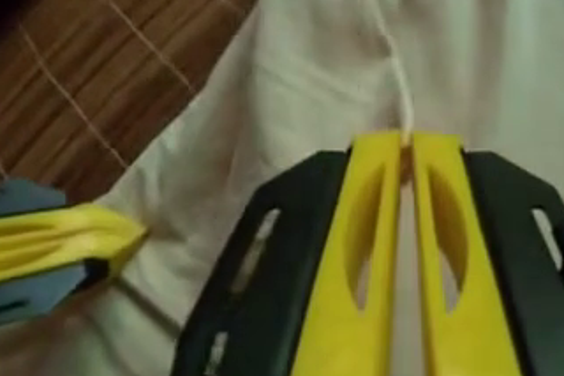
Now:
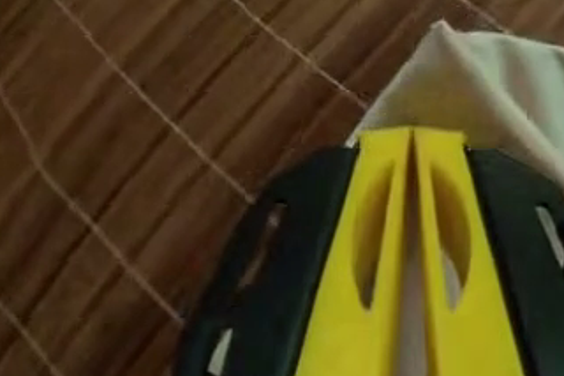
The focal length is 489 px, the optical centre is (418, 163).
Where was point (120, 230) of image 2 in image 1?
[156, 31]
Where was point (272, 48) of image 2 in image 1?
out of view
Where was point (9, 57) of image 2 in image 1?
out of view
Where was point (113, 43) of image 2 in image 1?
out of view
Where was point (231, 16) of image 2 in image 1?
out of view
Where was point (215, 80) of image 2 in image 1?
out of view
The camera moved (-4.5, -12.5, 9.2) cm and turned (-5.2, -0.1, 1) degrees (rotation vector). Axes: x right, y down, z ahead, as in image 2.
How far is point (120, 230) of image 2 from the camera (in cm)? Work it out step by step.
Match in image 1: (156, 31)
Lens distortion: too large to triangulate
Depth ≈ 16.4 cm
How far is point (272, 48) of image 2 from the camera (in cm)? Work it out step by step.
Match in image 1: out of view, so can't triangulate
Depth ≈ 17.9 cm
